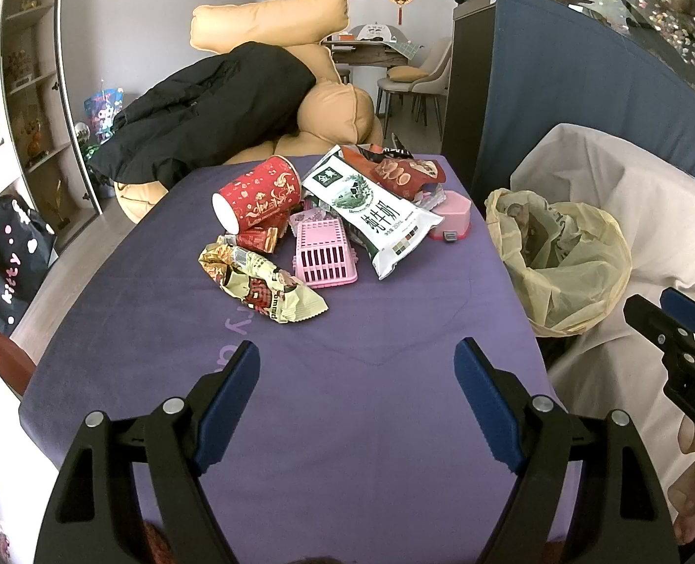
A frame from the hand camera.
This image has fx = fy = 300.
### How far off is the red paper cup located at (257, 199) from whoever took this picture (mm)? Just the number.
297

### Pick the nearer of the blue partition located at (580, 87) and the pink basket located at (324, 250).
pink basket

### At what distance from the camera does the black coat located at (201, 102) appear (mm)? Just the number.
660

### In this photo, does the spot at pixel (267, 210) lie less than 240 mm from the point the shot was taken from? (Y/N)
N

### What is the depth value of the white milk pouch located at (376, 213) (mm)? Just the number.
296

